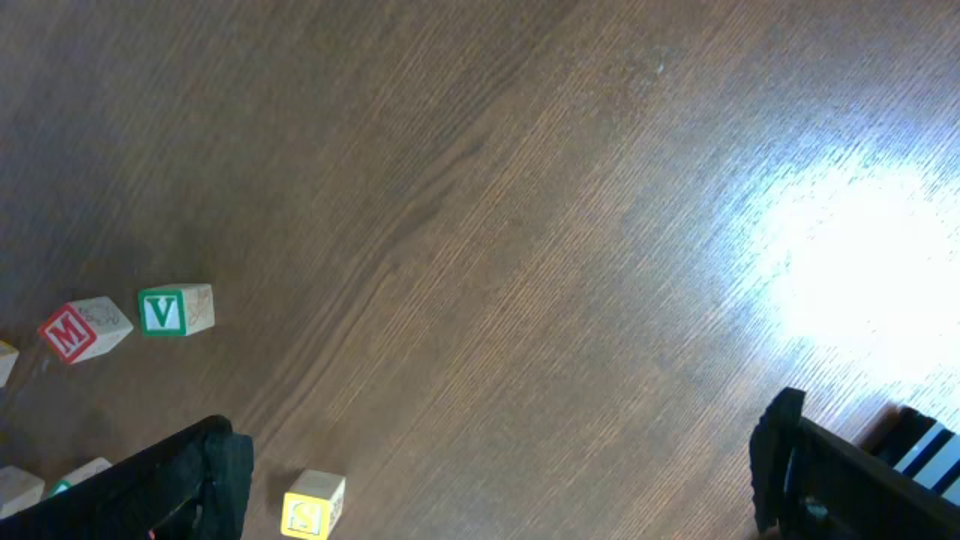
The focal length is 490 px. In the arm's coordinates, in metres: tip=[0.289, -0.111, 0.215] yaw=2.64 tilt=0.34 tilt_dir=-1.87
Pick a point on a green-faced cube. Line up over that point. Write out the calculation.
Green-faced cube: pixel (174, 305)
Going straight down, the gripper lands at: (501, 289)
Error right in the image ~ -0.204 m
Error up in the image ~ -0.008 m
Image right, in the arm's axes = (cos(yaw), sin(yaw)) = (cos(2.64), sin(2.64)) = (-0.877, 0.481)
Image up, in the arm's axes = (-sin(yaw), cos(yaw)) = (-0.481, -0.877)
Move = error right * image right + error up * image up = -0.204 * (-0.877, 0.481) + (-0.008) * (-0.481, -0.877) = (0.183, -0.091) m
Target = tip + move = (0.289, -0.111) + (0.183, -0.091) = (0.472, -0.202) m
Distance to move = sqrt(0.183**2 + (-0.091)**2) = 0.204 m
Lined up to begin with (within 0.02 m)? 0.204 >= 0.02, so no
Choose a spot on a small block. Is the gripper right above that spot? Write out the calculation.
Small block: pixel (315, 495)
Going straight down, the gripper lands at: (501, 289)
Error right in the image ~ -0.118 m
Error up in the image ~ -0.133 m
Image right, in the arm's axes = (cos(yaw), sin(yaw)) = (cos(2.64), sin(2.64)) = (-0.877, 0.481)
Image up, in the arm's axes = (-sin(yaw), cos(yaw)) = (-0.481, -0.877)
Move = error right * image right + error up * image up = -0.118 * (-0.877, 0.481) + (-0.133) * (-0.481, -0.877) = (0.167, 0.060) m
Target = tip + move = (0.289, -0.111) + (0.167, 0.060) = (0.456, -0.051) m
Distance to move = sqrt(0.167**2 + 0.060**2) = 0.177 m
Lined up (within 0.02 m)? 0.177 >= 0.02, so no
